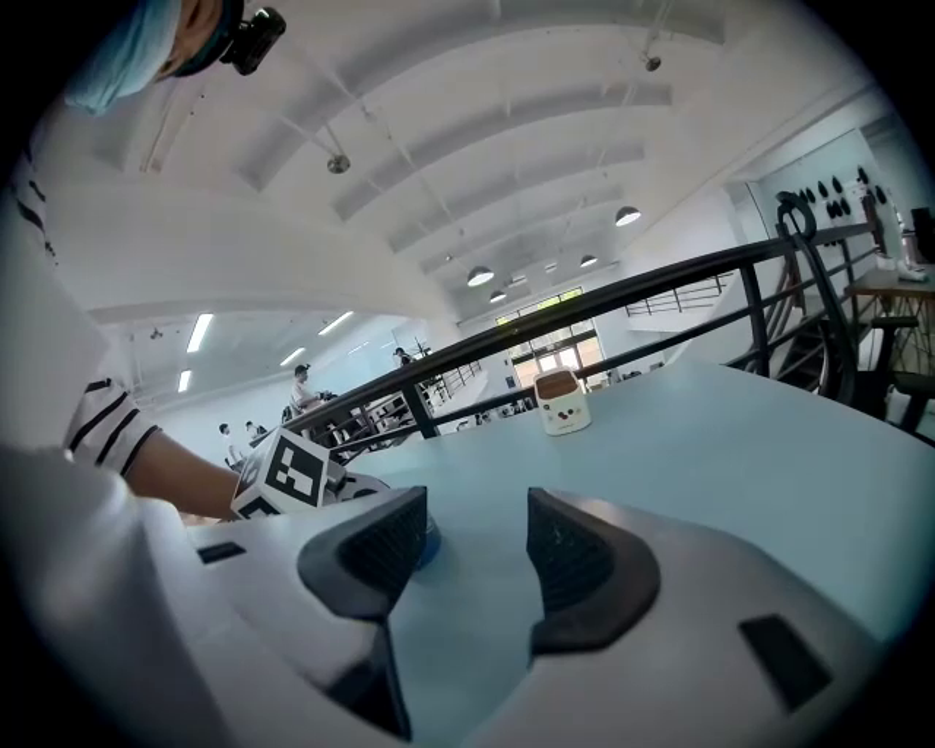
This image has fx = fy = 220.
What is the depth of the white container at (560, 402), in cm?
44.9
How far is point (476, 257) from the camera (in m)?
5.262
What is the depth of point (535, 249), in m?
5.206
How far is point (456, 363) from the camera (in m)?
0.731
